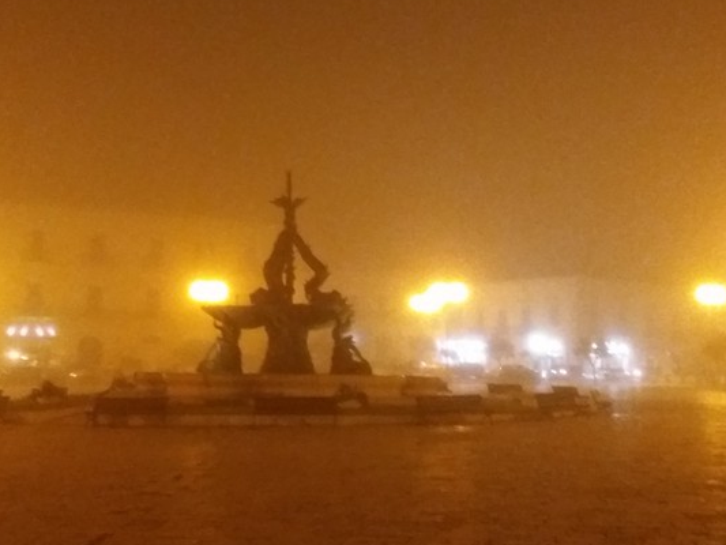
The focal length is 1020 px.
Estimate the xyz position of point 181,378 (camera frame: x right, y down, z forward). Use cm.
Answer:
(-429, 250, 2422)

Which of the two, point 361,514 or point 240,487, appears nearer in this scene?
point 361,514

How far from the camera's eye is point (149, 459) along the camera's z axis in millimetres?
13503

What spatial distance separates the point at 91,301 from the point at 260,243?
13016 mm

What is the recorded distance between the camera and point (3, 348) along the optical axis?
2350 inches

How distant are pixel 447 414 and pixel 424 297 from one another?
8111 millimetres

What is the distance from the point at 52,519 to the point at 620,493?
5.45 metres

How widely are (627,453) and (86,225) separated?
54884mm

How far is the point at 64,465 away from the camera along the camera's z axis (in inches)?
507

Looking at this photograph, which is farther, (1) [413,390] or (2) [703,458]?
(1) [413,390]

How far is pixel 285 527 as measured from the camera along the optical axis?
8.27 meters

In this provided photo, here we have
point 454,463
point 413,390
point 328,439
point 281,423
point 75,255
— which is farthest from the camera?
point 75,255

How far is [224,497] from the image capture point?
9.90 meters

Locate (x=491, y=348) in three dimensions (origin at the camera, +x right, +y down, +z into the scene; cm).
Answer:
(983, 580, 7890)

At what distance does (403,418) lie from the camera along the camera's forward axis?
20.6 meters

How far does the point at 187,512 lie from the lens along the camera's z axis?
8.98m

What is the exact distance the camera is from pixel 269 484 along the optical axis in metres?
10.9

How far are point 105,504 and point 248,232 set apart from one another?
61590 mm

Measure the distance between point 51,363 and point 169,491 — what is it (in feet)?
172

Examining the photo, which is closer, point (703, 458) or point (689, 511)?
point (689, 511)

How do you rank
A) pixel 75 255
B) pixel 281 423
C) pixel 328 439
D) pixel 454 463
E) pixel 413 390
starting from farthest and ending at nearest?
1. pixel 75 255
2. pixel 413 390
3. pixel 281 423
4. pixel 328 439
5. pixel 454 463

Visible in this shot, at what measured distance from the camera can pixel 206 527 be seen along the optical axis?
824cm

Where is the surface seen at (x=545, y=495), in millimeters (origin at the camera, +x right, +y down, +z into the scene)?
(1808, 2207, 10228)
